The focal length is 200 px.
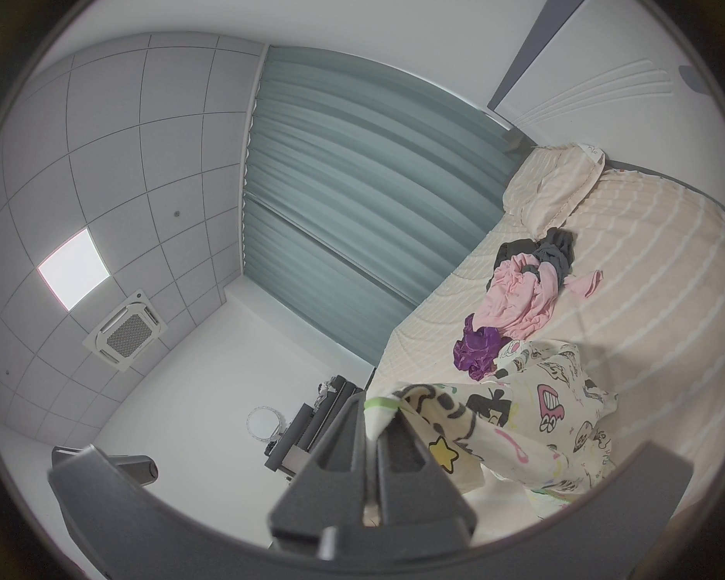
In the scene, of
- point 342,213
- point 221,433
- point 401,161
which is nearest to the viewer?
point 401,161

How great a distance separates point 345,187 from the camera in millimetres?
1687

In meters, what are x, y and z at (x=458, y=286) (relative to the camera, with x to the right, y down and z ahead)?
(0.588, -0.019, 1.155)

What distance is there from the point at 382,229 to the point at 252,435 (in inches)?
124.88

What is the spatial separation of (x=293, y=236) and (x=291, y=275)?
62.4 centimetres

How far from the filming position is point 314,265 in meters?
2.401

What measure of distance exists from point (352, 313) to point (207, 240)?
2.149 metres

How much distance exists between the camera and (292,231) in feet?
7.349

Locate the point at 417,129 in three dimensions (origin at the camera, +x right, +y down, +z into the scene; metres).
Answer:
(0.404, -1.177, 1.198)

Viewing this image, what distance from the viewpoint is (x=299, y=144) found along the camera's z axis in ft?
5.211

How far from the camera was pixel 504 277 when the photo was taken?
22.46 inches

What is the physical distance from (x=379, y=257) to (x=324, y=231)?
0.646 m

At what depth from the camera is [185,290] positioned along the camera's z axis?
2.205 m

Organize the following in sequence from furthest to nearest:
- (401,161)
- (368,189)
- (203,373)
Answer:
(203,373) > (368,189) > (401,161)

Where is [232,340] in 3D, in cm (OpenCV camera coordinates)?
(-216.6, 83.8, 291.6)

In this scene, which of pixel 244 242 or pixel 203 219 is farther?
pixel 244 242

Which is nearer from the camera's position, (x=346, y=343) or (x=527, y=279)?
(x=527, y=279)

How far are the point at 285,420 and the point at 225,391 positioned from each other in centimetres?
100.9

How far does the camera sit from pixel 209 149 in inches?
56.49

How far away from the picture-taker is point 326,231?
6.711 ft

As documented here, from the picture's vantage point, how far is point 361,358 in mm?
3146

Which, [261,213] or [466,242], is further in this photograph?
[261,213]

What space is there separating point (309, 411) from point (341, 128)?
3.222m
